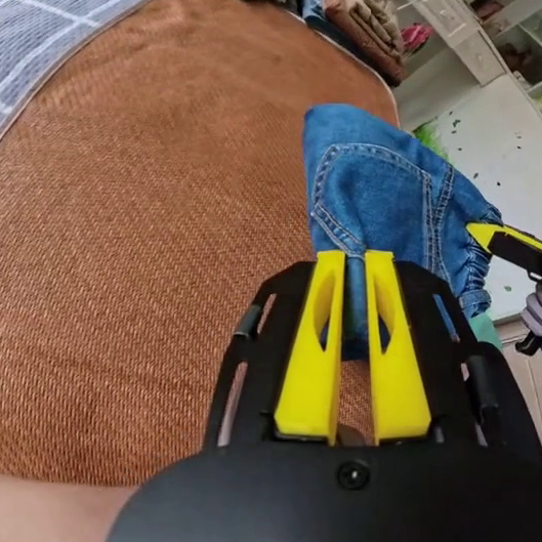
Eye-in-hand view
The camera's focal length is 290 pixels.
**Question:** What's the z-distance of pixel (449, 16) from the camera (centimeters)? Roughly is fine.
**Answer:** 97

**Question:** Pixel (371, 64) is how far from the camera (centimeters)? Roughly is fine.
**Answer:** 77

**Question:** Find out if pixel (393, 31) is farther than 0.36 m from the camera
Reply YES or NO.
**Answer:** YES.

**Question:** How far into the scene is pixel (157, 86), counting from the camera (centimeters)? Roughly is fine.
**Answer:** 36

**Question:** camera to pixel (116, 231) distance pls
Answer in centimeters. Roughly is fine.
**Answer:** 28

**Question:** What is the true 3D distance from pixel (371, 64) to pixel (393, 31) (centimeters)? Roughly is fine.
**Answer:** 14

